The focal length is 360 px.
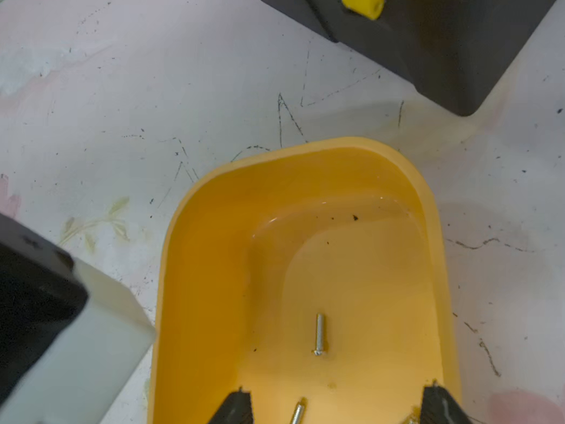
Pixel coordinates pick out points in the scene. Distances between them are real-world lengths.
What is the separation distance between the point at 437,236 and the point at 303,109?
0.165 meters

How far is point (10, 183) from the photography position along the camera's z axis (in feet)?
1.616

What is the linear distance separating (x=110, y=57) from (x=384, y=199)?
367 millimetres

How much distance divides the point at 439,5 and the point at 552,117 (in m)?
0.135

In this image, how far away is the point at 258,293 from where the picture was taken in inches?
10.45

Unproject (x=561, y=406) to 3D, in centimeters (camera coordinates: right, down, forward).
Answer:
(13.7, 8.9, 16.4)

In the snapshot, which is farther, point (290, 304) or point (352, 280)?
point (290, 304)

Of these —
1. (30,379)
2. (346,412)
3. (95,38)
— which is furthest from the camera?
(95,38)

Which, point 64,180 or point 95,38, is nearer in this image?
point 64,180

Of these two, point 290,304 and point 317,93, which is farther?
point 317,93

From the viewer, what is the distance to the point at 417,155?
22.6 centimetres

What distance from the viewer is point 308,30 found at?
294 mm

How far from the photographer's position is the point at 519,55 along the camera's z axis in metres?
0.203

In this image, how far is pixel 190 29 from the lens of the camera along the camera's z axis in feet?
1.226

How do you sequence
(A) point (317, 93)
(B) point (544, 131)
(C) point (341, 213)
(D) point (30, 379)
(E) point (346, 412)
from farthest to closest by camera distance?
1. (A) point (317, 93)
2. (C) point (341, 213)
3. (E) point (346, 412)
4. (B) point (544, 131)
5. (D) point (30, 379)

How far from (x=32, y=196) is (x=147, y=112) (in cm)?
18.6

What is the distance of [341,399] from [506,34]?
209 millimetres

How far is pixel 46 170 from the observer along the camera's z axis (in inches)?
17.94

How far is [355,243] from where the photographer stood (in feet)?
0.767

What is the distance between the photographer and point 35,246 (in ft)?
0.299

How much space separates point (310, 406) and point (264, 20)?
11.34 inches

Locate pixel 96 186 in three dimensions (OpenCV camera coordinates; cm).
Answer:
(-18.5, -2.5, 40.0)

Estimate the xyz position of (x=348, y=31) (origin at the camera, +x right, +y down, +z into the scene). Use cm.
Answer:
(4.3, -10.8, 22.7)
